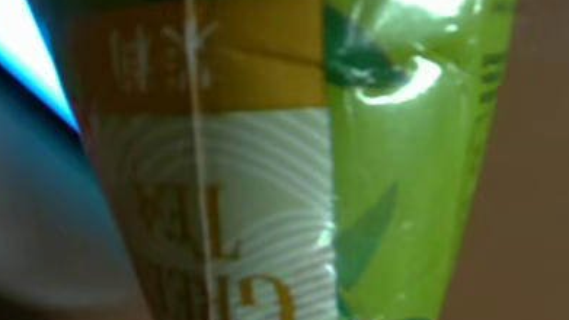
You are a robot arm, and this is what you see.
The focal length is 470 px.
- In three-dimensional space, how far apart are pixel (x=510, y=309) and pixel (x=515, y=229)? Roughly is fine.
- 0.10m
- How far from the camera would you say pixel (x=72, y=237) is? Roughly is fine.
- 0.16m
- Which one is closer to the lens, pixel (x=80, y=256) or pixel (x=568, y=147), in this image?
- pixel (x=80, y=256)
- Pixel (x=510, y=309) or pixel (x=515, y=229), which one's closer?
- pixel (x=515, y=229)
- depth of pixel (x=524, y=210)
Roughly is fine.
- 0.30m
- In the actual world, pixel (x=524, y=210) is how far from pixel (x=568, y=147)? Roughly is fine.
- 0.06m
